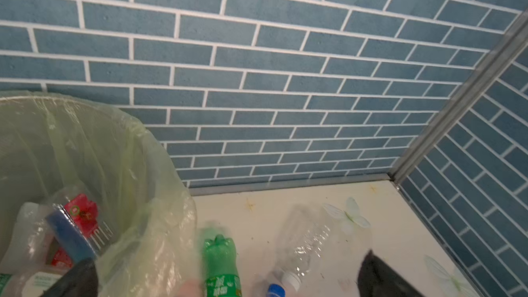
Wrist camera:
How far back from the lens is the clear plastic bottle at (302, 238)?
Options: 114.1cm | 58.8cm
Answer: 58.8cm
